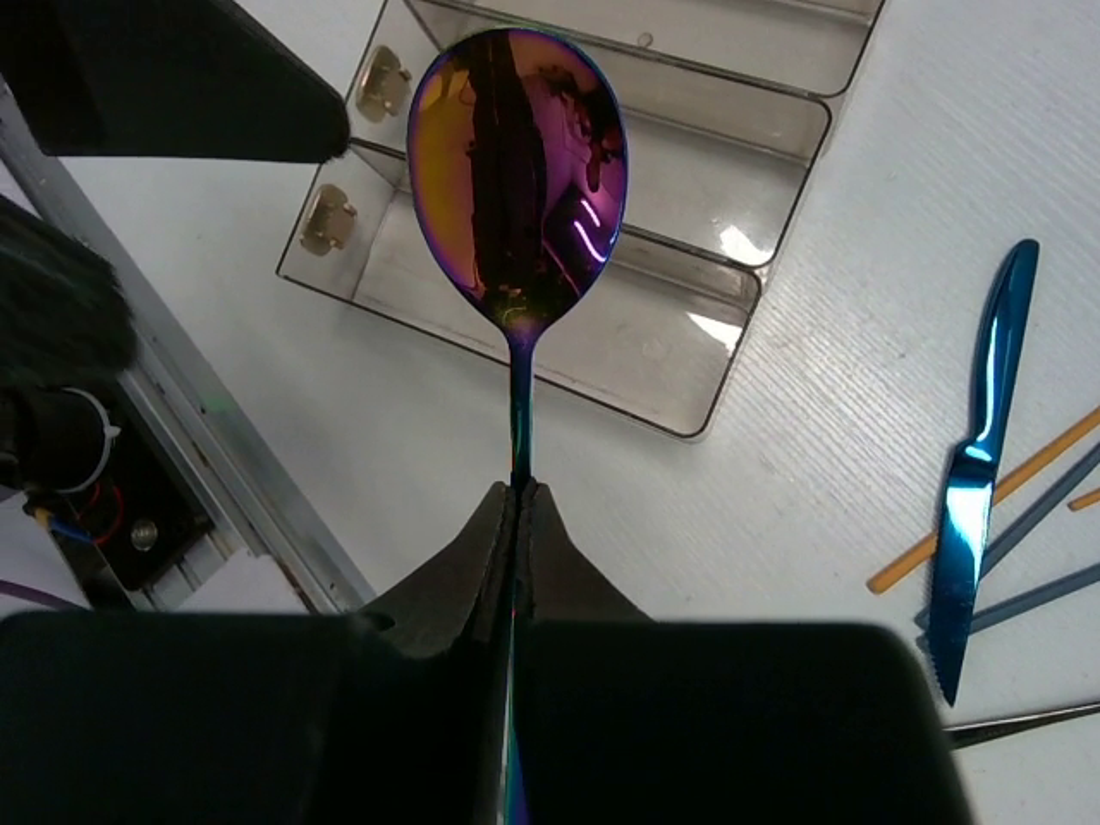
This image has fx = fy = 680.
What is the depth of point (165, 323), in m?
0.441
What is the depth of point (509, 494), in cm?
13.2
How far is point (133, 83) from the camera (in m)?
0.145
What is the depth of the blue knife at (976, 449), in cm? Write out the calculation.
True size ~ 20.2 cm
Opposite edges: (936, 671), (1014, 247)
Size in pixels = sqrt((1014 - 936)**2 + (671 - 247)**2) = 431 px
Depth = focal length * true size / size in pixels = 680 * 20.2 / 431 = 31.9 cm
